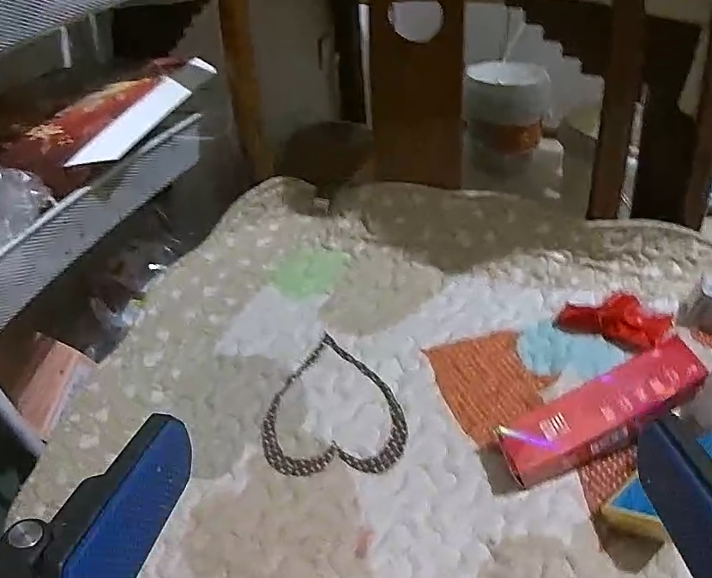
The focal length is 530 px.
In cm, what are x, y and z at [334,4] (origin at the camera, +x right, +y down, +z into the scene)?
(-7.2, -72.9, 122.4)

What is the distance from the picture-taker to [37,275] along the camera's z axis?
0.402m

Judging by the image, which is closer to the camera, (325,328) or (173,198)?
(325,328)

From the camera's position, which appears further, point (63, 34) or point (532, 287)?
point (63, 34)

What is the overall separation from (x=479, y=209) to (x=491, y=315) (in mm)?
116

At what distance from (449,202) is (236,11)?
0.281 meters

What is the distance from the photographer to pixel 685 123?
1.283 ft

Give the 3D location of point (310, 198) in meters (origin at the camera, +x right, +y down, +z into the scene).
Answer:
(-0.053, -0.103, 0.601)

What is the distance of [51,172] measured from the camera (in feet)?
1.288

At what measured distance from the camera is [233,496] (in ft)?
1.039

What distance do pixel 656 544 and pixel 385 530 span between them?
16.3 cm

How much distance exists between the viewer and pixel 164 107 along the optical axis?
48.0 centimetres

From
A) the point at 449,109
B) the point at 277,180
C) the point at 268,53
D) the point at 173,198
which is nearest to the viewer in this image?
the point at 449,109

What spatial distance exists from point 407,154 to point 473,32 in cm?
126.2

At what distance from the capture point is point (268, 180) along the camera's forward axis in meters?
0.570

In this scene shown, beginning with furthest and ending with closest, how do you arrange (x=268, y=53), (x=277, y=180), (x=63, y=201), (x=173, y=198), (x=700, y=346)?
(x=268, y=53) → (x=173, y=198) → (x=277, y=180) → (x=63, y=201) → (x=700, y=346)

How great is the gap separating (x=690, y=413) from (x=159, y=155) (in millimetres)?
513

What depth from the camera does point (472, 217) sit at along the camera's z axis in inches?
19.70

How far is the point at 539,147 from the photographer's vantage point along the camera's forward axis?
152.8cm

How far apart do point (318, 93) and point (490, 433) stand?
3.734ft

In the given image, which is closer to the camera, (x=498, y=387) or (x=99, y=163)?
(x=498, y=387)

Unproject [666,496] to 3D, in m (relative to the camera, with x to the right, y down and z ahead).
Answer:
(0.060, 0.042, 0.085)

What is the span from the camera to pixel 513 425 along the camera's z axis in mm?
309
